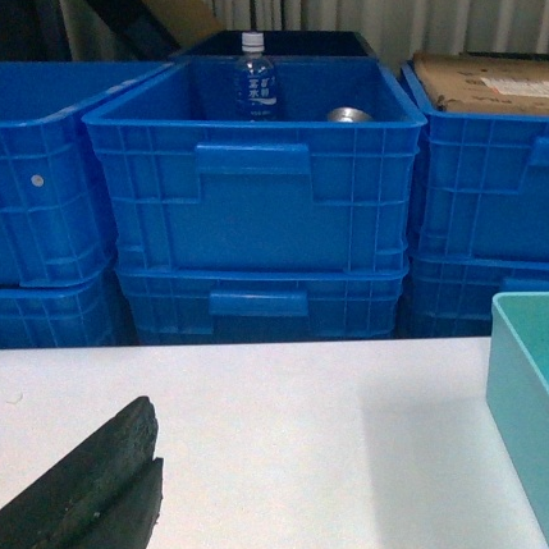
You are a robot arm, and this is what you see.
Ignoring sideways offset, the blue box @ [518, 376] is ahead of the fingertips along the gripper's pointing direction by 8.0in.
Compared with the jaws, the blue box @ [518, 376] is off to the right.
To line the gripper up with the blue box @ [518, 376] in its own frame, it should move 5.0in to the right and 6.6in down.
